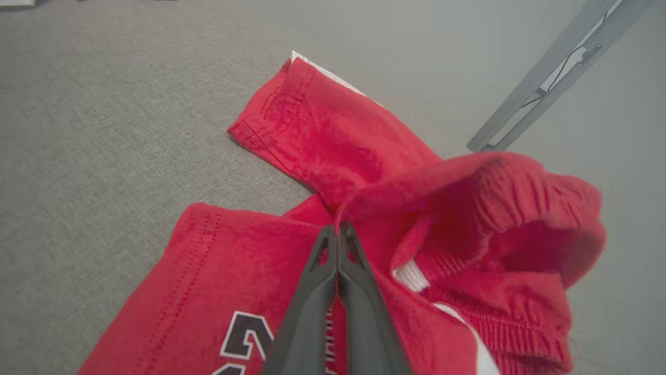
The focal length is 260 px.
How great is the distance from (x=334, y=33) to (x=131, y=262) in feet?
2.082

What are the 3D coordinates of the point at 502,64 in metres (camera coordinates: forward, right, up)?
(0.459, 0.315, 0.226)

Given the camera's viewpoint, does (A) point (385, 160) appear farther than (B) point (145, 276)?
Yes

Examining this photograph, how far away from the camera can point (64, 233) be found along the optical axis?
0.110 m

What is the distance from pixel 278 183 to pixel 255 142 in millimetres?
32

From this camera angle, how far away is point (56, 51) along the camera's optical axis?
0.569ft

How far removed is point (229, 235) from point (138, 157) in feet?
0.255

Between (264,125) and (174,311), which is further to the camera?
(264,125)

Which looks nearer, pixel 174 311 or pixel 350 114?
pixel 174 311

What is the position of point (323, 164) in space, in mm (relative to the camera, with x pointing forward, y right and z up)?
(170, -5, 15)

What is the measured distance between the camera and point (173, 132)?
0.526 ft

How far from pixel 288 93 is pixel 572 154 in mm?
567

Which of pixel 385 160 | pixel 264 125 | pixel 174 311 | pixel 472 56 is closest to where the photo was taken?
pixel 174 311

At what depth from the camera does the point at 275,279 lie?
0.359ft

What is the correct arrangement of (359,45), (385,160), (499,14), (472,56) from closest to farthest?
1. (385,160)
2. (499,14)
3. (472,56)
4. (359,45)

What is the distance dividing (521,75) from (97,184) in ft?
1.980

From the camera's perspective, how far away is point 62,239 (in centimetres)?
10.8

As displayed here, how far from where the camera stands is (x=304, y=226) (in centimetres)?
12.4

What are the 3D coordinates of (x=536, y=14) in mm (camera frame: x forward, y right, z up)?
(400, 336, 283)

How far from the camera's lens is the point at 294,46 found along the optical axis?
0.324 meters

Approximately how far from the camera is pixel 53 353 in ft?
0.285

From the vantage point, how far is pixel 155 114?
16.6 cm

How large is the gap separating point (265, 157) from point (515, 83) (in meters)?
0.517
